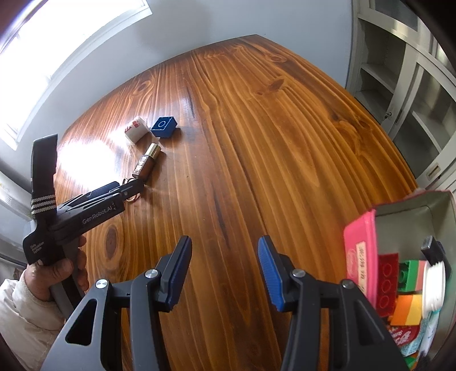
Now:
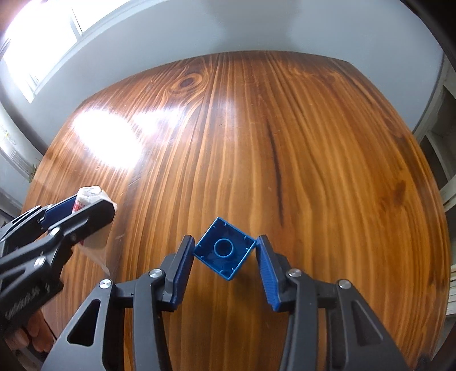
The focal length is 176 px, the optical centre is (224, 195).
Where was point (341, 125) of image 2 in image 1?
[231, 73]
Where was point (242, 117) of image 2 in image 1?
[174, 92]
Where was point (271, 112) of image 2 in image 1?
[189, 83]
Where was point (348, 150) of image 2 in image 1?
[233, 82]
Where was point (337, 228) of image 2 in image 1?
[224, 112]
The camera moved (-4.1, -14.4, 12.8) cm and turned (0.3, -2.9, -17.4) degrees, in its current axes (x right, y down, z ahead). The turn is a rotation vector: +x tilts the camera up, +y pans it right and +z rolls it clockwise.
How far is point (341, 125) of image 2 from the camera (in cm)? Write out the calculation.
Same point in image 1: (231, 73)
Lens distortion: too large to triangulate
Depth by eye ~ 16.8 cm
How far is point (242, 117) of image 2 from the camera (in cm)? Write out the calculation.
Same point in image 1: (174, 92)
Lens distortion: too large to triangulate
Depth by eye ~ 19.0 cm
